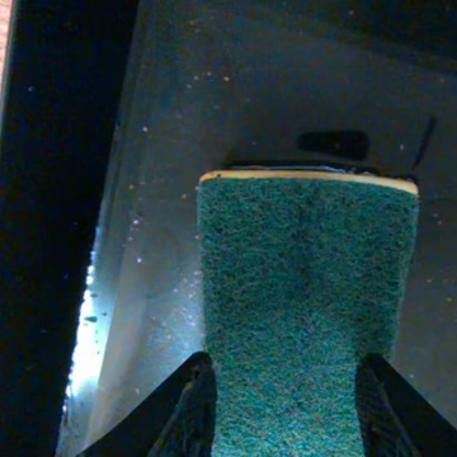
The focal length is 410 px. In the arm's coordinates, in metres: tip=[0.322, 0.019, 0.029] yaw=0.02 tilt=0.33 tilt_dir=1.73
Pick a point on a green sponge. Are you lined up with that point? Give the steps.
Green sponge: pixel (306, 292)
Where the gripper would land: (282, 363)
Offset right in the picture ≈ 0.005 m
Offset up in the picture ≈ 0.018 m
Picture right, in the arm's axes = (cos(yaw), sin(yaw)) = (cos(0.02), sin(0.02)) = (1.000, 0.020)
Picture up, in the arm's axes = (-sin(yaw), cos(yaw)) = (-0.020, 1.000)
Move = offset right × picture right + offset up × picture up = 0.005 × (1.000, 0.020) + 0.018 × (-0.020, 1.000) = (0.005, 0.018) m
Target = tip + move = (0.322, 0.019) + (0.005, 0.018) = (0.327, 0.037) m
Distance to move = √(0.005² + 0.018²) = 0.019 m
Lined up (within 0.02 m)? 0.019 < 0.02, so yes
